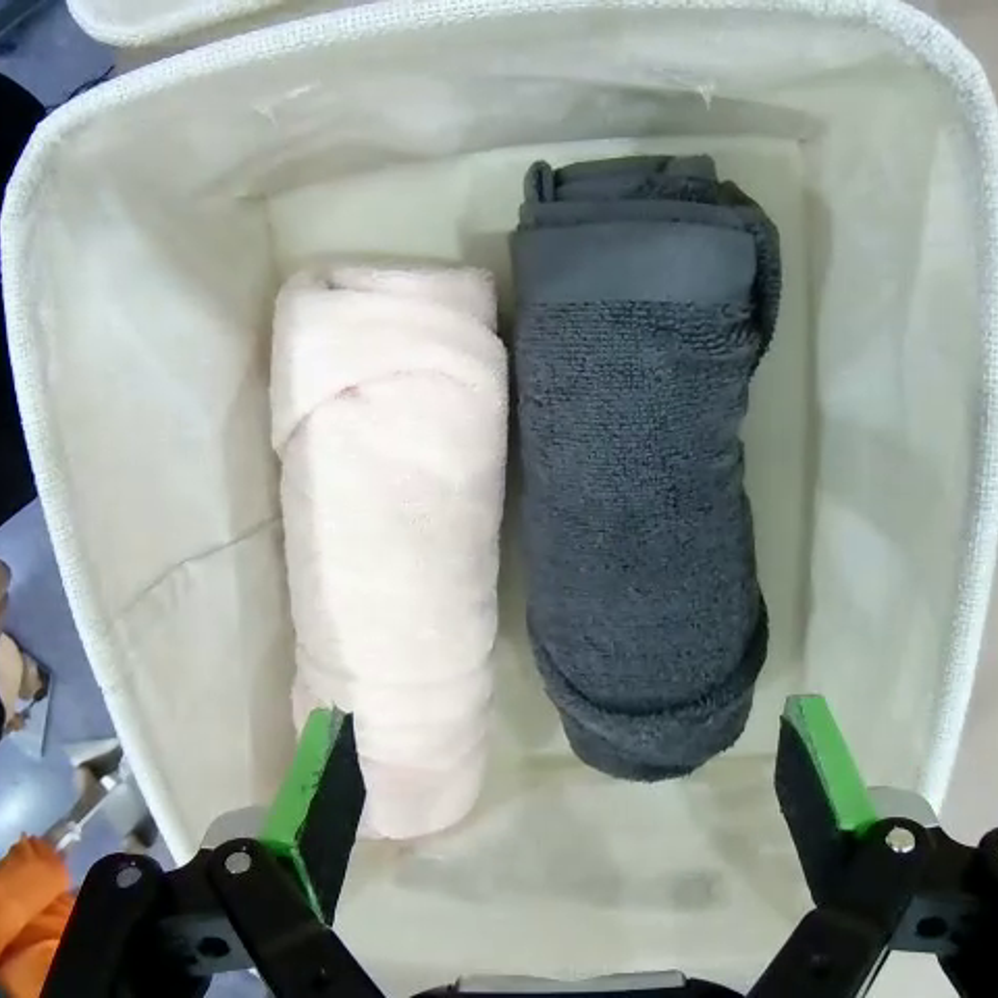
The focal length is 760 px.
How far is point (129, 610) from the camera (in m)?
0.18
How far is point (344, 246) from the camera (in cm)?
25.9
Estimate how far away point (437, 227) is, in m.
0.25
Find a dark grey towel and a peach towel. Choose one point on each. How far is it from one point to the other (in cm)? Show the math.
Dark grey towel: pixel (641, 477), depth: about 21.0 cm
Peach towel: pixel (394, 541), depth: about 23.2 cm
Difference in the image plane: about 7.7 cm
Depth difference = 23.2 - 21.0 = 2.2 cm
Straight-line distance = sqrt(difference in the image plane^2 + depth difference^2) = sqrt(7.7^2 + 2.2^2) = 8.0 cm
